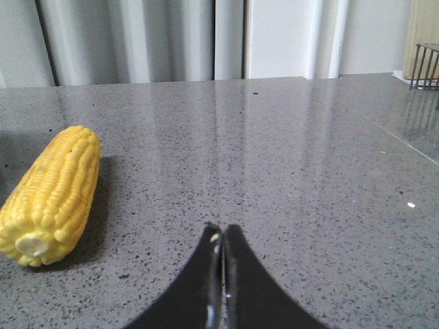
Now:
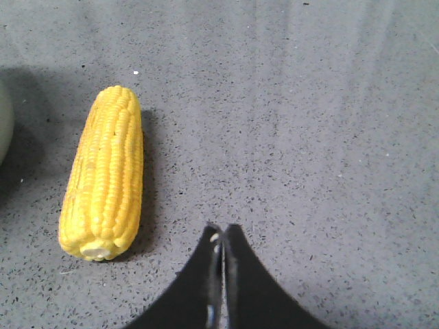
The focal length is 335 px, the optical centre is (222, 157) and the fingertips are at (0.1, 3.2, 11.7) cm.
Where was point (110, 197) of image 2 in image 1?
[57, 190]
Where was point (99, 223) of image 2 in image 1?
[41, 209]
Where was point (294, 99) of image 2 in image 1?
[246, 147]
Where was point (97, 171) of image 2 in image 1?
[47, 173]
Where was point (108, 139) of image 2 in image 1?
[63, 153]
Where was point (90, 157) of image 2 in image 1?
[42, 164]
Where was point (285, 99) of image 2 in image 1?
[238, 147]
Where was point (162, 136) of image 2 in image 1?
[119, 173]
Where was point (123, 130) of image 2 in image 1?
[80, 150]
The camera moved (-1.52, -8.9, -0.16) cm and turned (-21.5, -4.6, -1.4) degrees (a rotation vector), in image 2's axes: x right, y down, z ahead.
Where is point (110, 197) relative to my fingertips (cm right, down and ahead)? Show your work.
In image 1: (57, 190)
Lens distortion: small
With the camera's turn undone = (57, 190) rotated by (21.5, 4.6, 1.4) degrees = (85, 59)
Shift in y = 59 - 197 = -138 px
Pixels from centre = 59 - 157 = -98 px
Depth = (focal length * move down - pixels from centre * move ahead) / shift = (335 * (-8.9) - (-98) * (-0.16)) / (-138) = (-2981.5 - 15.68) / (-138) = -2997.18 / (-138) = 21.7 cm
Right of the camera = (x - centre x) * depth / focal length = (110 - 222) * 21.7 / 335 = -7.3 cm
Down from the camera = (y - centre y) * depth / focal length = (197 - 157) * 21.7 / 335 = 2.6 cm
Offset = (right, down, depth) - fingertips = (-7.3, 2.6, 21.7) - (0.1, 3.2, 11.7) = (-7.4, -0.6, 10.0) cm
Is that point where the fingertips would close? no
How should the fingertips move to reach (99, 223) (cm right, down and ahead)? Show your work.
In image 1: (41, 209)
Lens distortion: small
With the camera's turn undone = (41, 209) rotated by (21.5, 4.6, 1.4) degrees = (73, 78)
Shift in y = 78 - 223 = -145 px
Pixels from centre = 78 - 157 = -79 px
Depth = (focal length * move down - pixels from centre * move ahead) / shift = (335 * (-8.9) - (-79) * (-0.16)) / (-145) = (-2981.5 - 12.64) / (-145) = -2994.14 / (-145) = 20.6 cm
Right of the camera = (x - centre x) * depth / focal length = (99 - 222) * 20.6 / 335 = -7.6 cm
Down from the camera = (y - centre y) * depth / focal length = (223 - 157) * 20.6 / 335 = 4.1 cm
Offset = (right, down, depth) - fingertips = (-7.6, 4.1, 20.6) - (0.1, 3.2, 11.7) = (-7.7, 0.9, 8.9) cm
Is that point where the fingertips would close? no
